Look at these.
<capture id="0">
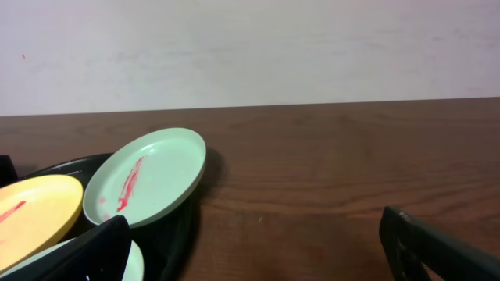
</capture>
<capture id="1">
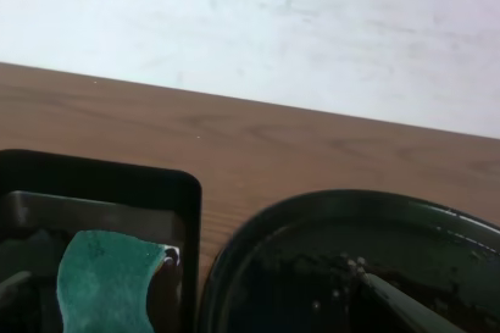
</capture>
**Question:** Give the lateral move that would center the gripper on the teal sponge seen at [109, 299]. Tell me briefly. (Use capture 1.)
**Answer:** 5.5 centimetres left, roughly.

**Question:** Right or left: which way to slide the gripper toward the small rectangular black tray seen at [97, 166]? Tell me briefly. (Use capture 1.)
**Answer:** Left, that's it.

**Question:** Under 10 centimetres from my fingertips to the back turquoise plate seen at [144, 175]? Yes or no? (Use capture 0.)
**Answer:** no

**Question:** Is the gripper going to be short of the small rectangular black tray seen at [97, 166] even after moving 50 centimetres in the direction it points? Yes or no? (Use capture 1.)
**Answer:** no

